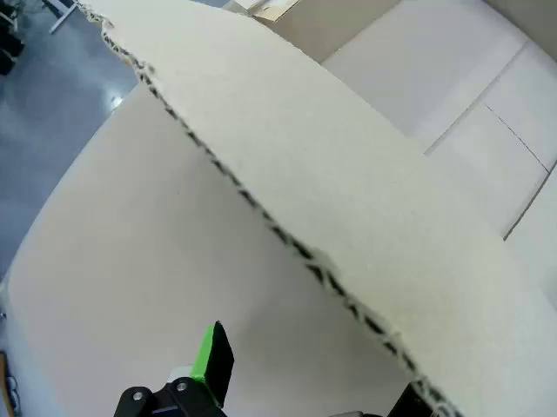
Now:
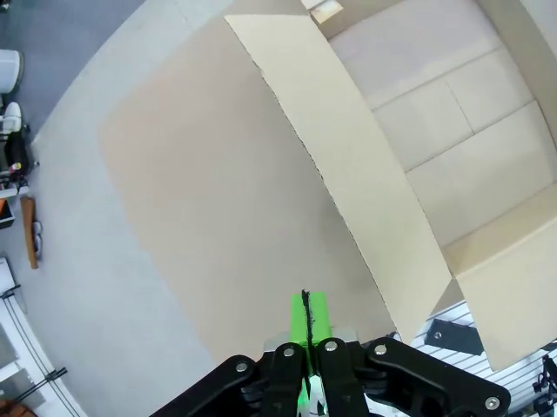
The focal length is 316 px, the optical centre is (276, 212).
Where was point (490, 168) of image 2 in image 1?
out of view
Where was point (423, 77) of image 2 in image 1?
[455, 108]
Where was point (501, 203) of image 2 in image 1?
out of view
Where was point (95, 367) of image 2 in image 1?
out of view
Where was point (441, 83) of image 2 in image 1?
[483, 110]
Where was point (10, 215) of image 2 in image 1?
out of view
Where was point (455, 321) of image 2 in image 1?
out of view
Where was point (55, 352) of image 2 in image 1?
out of view
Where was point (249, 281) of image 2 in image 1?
out of view
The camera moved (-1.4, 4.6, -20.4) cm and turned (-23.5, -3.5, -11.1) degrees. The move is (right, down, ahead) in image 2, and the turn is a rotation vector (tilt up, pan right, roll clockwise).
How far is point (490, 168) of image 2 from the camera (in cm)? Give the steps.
In image 1: out of view, so can't triangulate
Depth ≈ 37.0 cm
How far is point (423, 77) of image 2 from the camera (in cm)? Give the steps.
In image 1: (455, 108)
Lens distortion: too large to triangulate
Depth ≈ 37.7 cm
